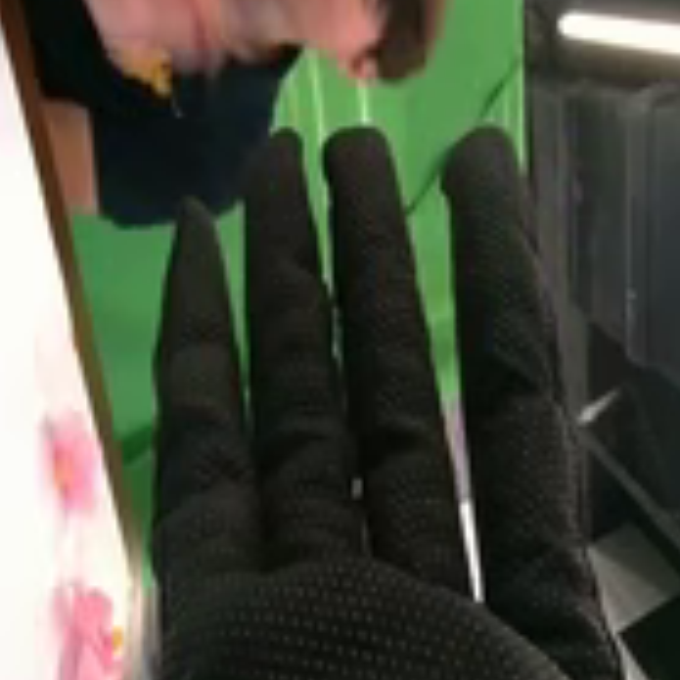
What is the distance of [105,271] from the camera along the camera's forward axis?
1.257m

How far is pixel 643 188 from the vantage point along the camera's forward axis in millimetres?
1662

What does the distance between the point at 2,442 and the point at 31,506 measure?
33mm

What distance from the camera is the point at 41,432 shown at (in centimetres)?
35.7

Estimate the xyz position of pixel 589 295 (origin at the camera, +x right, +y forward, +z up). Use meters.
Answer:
(0.887, 1.944, 0.088)

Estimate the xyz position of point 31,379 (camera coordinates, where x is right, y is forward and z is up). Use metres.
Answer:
(-0.196, 0.355, -0.014)

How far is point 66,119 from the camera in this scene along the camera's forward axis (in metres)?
0.602

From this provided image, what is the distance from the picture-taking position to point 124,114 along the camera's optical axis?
60.9 cm

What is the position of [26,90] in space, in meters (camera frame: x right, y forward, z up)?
(-0.241, 0.430, 0.108)

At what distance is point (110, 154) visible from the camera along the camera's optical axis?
2.033 ft

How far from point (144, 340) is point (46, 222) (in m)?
0.902

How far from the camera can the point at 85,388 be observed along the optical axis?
0.454 metres

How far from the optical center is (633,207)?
170.9 centimetres

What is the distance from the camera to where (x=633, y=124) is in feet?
5.423
